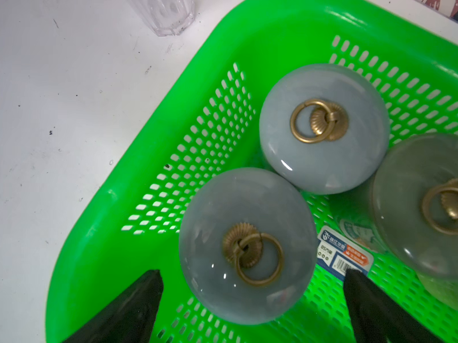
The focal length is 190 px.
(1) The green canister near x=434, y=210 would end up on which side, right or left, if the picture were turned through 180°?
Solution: left
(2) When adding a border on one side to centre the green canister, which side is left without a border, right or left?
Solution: left
